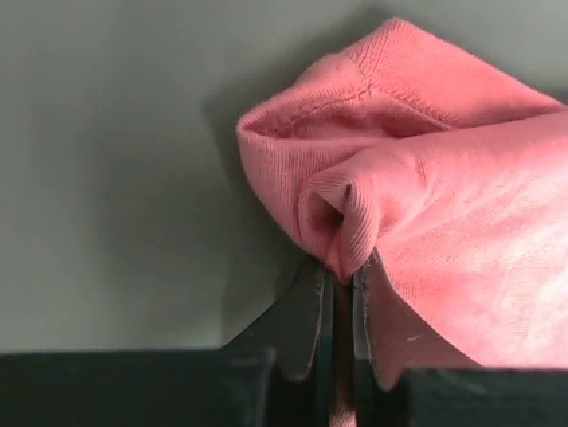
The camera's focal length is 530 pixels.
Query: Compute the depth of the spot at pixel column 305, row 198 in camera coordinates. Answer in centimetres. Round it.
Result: 12 centimetres
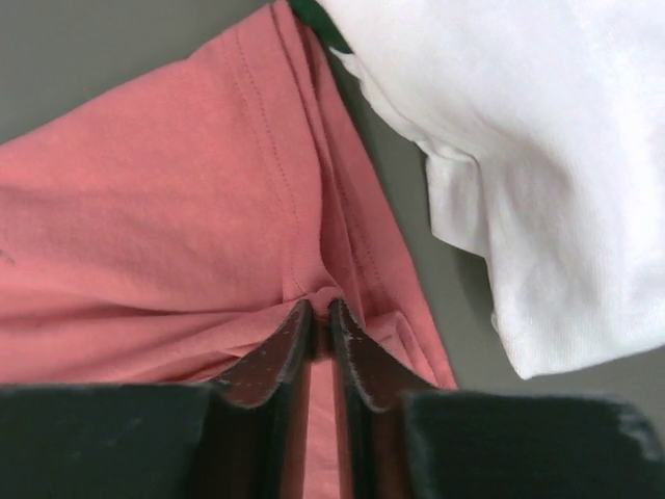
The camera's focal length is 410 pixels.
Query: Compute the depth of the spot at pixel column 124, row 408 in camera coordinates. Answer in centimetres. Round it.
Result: 3 centimetres
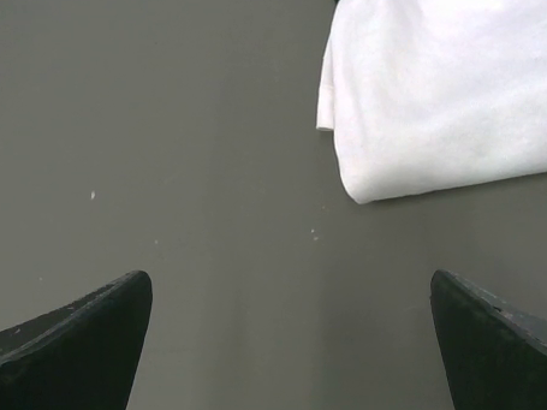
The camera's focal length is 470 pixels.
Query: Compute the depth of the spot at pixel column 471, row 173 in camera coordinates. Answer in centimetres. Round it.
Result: 22 centimetres
